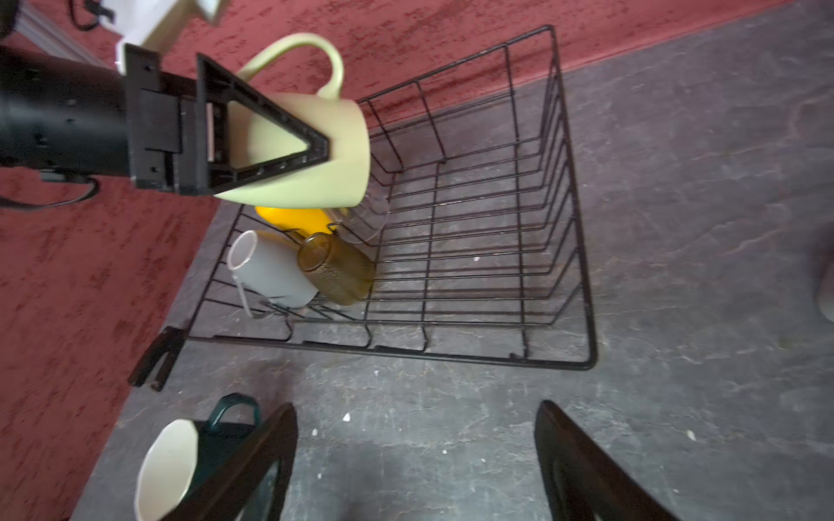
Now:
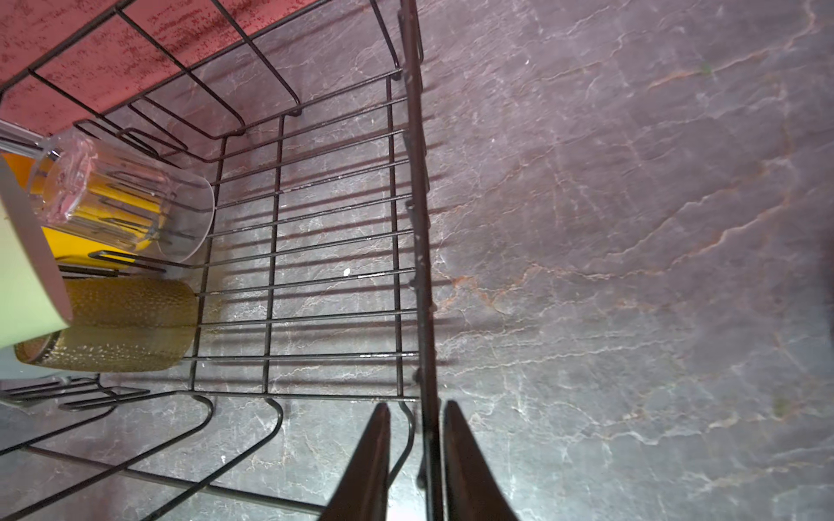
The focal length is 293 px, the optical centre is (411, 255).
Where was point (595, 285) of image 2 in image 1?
[656, 270]
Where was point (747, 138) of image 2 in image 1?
[755, 191]
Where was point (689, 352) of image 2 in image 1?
[721, 310]
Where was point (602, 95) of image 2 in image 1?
[659, 163]
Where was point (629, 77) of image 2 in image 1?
[677, 154]
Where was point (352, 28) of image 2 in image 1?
[484, 116]
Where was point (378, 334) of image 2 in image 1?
[499, 297]
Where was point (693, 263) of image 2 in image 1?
[722, 259]
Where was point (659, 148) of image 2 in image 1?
[698, 194]
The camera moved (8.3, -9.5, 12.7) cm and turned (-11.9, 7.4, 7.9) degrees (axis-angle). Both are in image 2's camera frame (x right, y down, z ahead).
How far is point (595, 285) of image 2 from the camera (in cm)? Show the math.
Same point in image 1: (656, 270)
Lens distortion: small
Corrected for the turn = (656, 270) rotated by (11.9, -7.4, -7.9) degrees = (598, 181)
Parallax in y = 181 - 285 = -104 px
Pixels from centre = 181 - 255 = -74 px
Depth = (focal length * move down - pixels from centre * move ahead) / parallax = (293 * (-9.5) - (-74) * 12.7) / (-104) = (-2783.5 - (-939.8)) / (-104) = -1843.7 / (-104) = 17.7 cm
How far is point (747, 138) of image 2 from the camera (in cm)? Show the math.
Same point in image 1: (755, 191)
Lens distortion: small
Corrected for the turn = (755, 191) rotated by (11.9, -7.4, -7.9) degrees = (684, 93)
Parallax in x = 684 - 747 = -63 px
Pixels from centre = 684 - 411 = 273 px
Depth = (focal length * move right - pixels from centre * move ahead) / parallax = (293 * 8.3 - 273 * 12.7) / (-63) = (2431.9 - 3467.1) / (-63) = -1035.2 / (-63) = 16.4 cm
